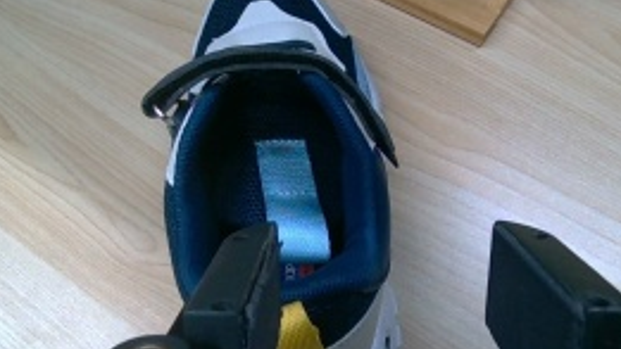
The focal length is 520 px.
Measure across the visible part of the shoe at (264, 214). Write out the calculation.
Actual size: about 7.1 cm
Edge pixels: (169, 233), (386, 192)
Apparent size = sqrt((386 - 169)^2 + (233 - 192)^2) = 221 px
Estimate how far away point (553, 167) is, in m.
0.258
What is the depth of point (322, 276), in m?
0.134
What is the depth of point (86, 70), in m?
0.290
